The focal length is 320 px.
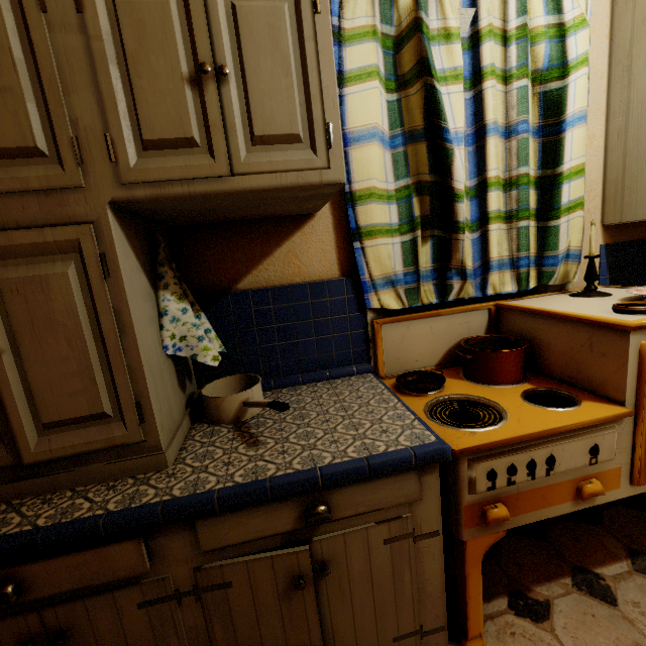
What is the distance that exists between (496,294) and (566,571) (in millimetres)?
1175

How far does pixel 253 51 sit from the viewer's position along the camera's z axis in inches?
31.5

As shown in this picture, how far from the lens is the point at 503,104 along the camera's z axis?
1.39 m

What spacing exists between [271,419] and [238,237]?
29.2 inches

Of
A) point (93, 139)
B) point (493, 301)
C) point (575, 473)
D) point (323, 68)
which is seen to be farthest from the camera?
point (493, 301)

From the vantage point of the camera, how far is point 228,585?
0.85 metres

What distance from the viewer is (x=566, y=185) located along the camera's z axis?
1.43 m

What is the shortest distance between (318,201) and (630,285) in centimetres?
178

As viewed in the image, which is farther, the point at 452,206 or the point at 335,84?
the point at 452,206

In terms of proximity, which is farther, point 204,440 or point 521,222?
point 521,222

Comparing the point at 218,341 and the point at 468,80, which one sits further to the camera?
the point at 468,80

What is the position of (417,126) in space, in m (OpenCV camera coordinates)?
(0.39, -0.81, 1.33)

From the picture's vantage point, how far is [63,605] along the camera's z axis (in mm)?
791

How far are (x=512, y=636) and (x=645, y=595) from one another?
0.55m

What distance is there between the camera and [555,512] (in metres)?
1.06

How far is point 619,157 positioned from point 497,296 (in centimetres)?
82

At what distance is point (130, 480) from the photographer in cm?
89

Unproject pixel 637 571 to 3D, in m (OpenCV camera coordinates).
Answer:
(1.24, 0.98, 1.28)

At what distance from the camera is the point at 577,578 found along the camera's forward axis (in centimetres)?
128

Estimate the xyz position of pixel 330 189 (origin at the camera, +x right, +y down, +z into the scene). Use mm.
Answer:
(22, -388, 937)

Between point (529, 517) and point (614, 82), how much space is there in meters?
1.92

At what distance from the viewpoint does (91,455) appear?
35.3 inches

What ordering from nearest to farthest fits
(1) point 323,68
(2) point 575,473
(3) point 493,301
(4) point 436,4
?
(1) point 323,68, (2) point 575,473, (4) point 436,4, (3) point 493,301
